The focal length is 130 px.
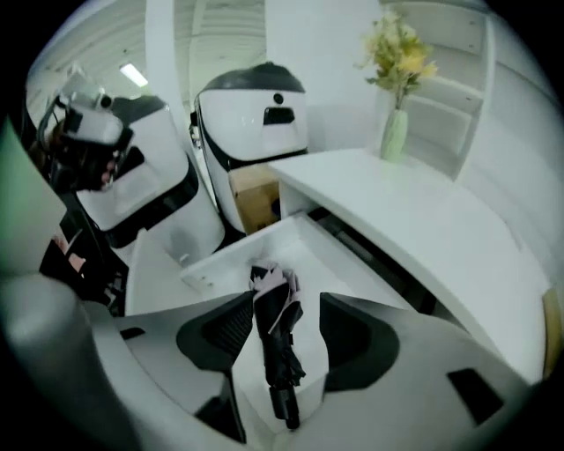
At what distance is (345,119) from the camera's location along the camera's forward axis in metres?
0.59

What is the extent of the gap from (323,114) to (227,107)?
0.60 meters

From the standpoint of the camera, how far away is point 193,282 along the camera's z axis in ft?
0.80

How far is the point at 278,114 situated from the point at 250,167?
0.35 meters

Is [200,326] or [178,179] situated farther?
[178,179]

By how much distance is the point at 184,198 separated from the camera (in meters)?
0.51

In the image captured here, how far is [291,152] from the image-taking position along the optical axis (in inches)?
27.55

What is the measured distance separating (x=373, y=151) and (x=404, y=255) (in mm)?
405

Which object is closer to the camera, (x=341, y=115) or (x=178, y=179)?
(x=178, y=179)

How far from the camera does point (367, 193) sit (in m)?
0.17

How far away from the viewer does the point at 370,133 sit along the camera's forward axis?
20.31 inches

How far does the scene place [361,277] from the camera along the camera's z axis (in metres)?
0.22

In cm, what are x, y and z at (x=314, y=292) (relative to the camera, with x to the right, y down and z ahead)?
(6.5, 14.1, 25.8)

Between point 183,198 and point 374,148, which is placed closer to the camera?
point 374,148

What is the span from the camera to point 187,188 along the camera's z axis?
508mm

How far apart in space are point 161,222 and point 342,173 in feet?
2.23

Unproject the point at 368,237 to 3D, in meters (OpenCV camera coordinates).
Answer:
(0.093, 0.013, 0.130)

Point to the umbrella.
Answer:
(274, 339)
